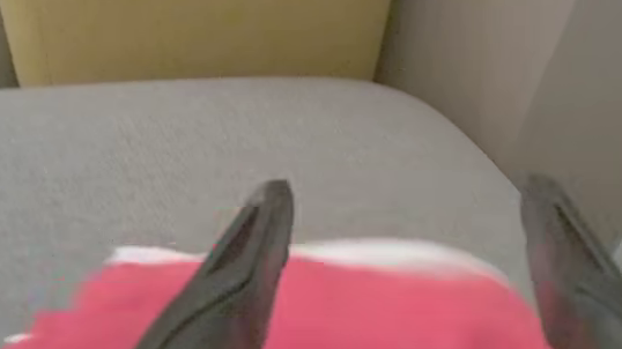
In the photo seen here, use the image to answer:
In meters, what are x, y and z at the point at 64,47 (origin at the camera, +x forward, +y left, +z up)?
(0.437, 0.176, 0.092)

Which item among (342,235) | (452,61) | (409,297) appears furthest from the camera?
(452,61)

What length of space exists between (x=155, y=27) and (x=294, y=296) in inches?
10.30

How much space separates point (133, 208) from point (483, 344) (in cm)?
16.9

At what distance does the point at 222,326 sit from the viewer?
0.082 meters

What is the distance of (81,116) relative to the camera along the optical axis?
1.098 ft

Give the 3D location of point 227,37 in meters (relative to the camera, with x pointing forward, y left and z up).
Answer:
(0.448, 0.063, 0.105)

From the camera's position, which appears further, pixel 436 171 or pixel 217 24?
pixel 217 24

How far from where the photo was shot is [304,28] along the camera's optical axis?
467mm

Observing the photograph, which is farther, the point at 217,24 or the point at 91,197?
the point at 217,24

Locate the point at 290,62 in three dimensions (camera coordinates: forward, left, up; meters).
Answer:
(0.484, 0.016, 0.094)

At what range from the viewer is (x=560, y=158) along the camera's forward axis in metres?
0.413

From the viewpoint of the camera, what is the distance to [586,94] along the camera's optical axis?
1.226ft

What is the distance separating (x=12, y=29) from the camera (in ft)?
1.479

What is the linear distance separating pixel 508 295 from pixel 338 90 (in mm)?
204

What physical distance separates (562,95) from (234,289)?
0.342 m

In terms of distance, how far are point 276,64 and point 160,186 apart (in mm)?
214

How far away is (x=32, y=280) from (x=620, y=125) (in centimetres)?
39.3

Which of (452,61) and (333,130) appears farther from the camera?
(452,61)

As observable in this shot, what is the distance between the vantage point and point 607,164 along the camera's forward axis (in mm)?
440

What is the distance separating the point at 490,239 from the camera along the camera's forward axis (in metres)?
0.295

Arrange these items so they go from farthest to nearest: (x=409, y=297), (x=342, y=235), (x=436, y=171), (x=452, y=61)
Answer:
(x=452, y=61), (x=436, y=171), (x=342, y=235), (x=409, y=297)

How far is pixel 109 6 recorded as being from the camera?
412mm
